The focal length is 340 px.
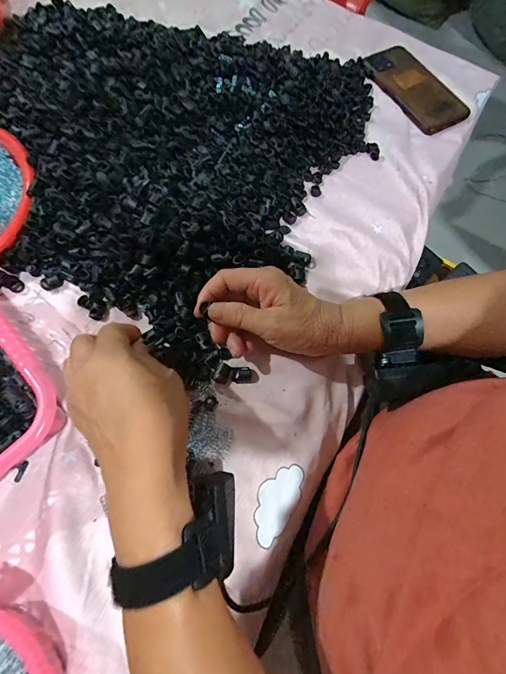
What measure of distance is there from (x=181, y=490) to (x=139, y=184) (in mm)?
298

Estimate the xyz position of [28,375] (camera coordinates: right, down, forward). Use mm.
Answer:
(-175, 30, 284)

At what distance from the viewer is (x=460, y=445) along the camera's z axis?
0.748 feet

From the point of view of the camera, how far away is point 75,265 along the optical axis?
0.370 metres

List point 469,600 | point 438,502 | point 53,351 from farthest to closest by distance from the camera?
point 53,351
point 438,502
point 469,600

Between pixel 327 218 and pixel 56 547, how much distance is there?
41.0cm

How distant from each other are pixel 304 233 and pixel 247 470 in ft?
0.860

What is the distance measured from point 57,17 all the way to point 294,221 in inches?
15.68

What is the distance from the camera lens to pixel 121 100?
1.344 feet

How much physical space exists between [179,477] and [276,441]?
121 millimetres

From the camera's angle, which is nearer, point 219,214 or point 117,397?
point 117,397

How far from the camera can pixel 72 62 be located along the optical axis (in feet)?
1.384

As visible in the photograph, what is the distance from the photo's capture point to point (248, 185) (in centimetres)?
39.2

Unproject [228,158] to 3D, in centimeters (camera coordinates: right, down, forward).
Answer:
(-2.7, -21.5, 41.1)

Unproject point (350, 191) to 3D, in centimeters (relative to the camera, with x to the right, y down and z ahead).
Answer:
(12.2, -18.0, 40.7)

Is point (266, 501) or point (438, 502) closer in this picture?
point (438, 502)

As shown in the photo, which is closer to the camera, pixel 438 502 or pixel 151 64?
pixel 438 502

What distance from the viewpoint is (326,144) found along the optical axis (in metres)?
0.418

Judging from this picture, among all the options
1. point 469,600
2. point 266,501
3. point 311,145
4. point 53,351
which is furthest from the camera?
point 311,145

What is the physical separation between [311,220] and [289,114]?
14.2 centimetres

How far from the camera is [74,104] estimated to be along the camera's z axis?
41.2 cm

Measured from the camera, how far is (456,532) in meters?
0.200

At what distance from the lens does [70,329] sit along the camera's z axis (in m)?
0.370
